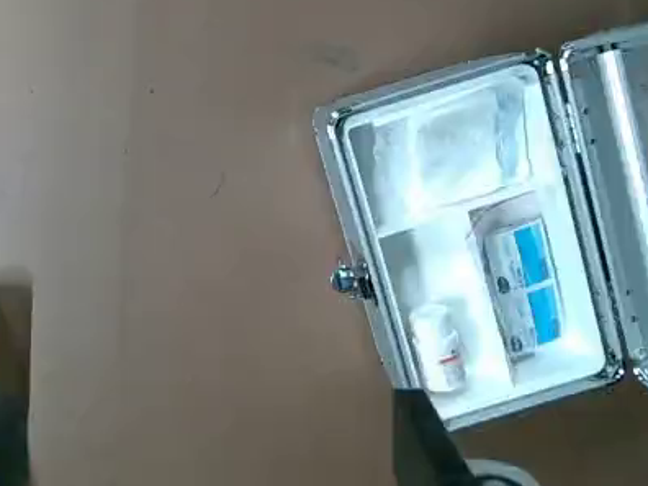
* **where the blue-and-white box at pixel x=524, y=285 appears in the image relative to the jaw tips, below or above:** above
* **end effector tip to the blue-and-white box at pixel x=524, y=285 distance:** 0.388 m
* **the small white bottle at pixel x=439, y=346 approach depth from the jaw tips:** 0.298 m
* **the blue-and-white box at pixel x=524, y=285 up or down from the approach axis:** down
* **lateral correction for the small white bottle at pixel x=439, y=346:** right 0.147 m
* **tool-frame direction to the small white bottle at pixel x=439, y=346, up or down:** down
